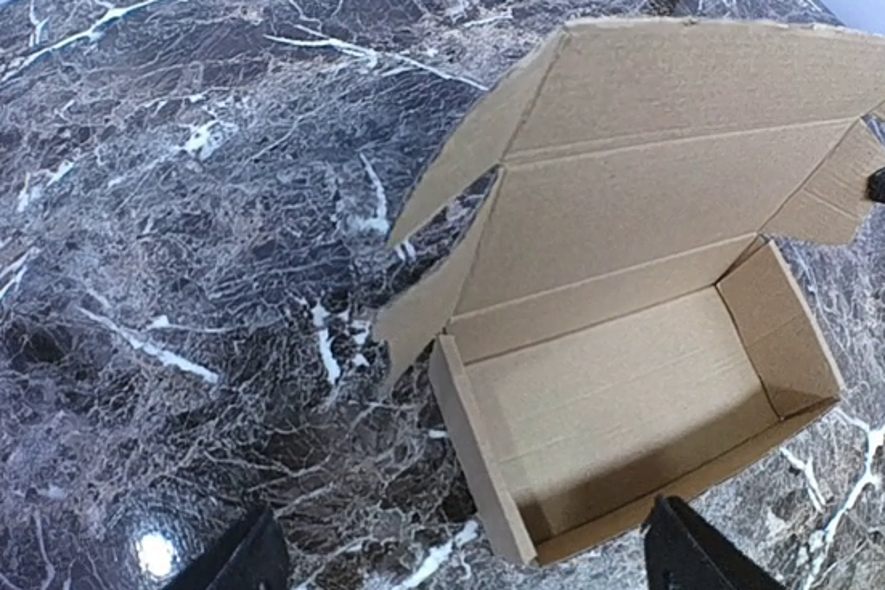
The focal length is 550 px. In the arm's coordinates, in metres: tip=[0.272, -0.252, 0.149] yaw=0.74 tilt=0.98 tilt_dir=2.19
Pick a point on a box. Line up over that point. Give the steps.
Box: pixel (632, 351)
Going straight down, the gripper lands at: (408, 540)
Gap right in the image ~ 0.111 m
Gap up in the image ~ 0.090 m
Image right, in the arm's axes = (cos(yaw), sin(yaw)) = (cos(0.74), sin(0.74)) = (0.738, 0.674)
Image up, in the arm's axes = (-sin(yaw), cos(yaw)) = (-0.674, 0.738)
Move = gap right * image right + gap up * image up = 0.111 * (0.738, 0.674) + 0.090 * (-0.674, 0.738) = (0.021, 0.141) m
Goal = tip + move = (0.272, -0.252) + (0.021, 0.141) = (0.293, -0.111) m
Distance to move = sqrt(0.021**2 + 0.141**2) = 0.143 m
Already lined up (within 0.02 m)? 0.143 >= 0.02, so no
